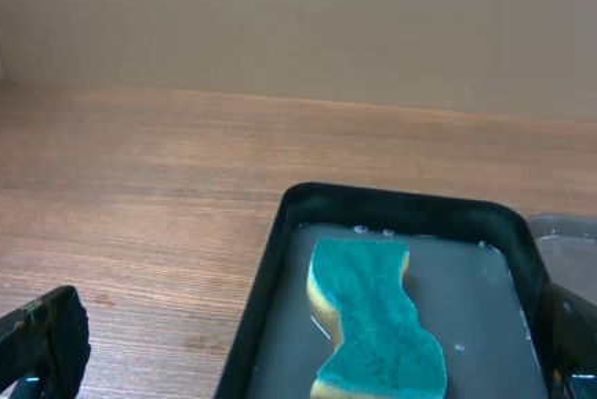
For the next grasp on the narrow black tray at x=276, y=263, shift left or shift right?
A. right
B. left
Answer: B. left
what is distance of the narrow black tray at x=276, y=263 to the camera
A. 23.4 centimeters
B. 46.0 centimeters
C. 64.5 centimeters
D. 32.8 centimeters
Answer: D. 32.8 centimeters
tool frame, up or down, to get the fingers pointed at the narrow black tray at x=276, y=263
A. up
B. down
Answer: B. down
